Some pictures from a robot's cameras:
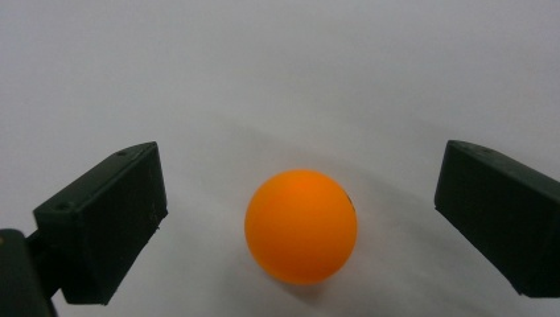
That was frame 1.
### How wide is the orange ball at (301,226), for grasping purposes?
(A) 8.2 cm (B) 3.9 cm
(B)

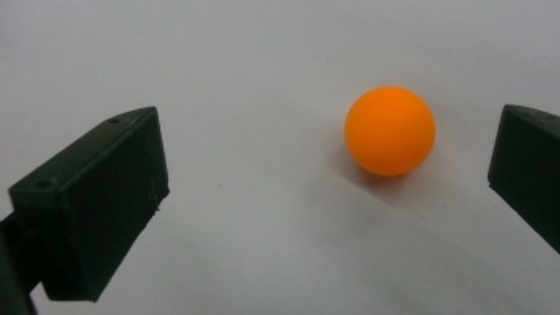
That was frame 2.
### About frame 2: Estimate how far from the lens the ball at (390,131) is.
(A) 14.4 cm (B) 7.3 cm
(A)

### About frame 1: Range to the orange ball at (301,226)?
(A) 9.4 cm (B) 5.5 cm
(A)

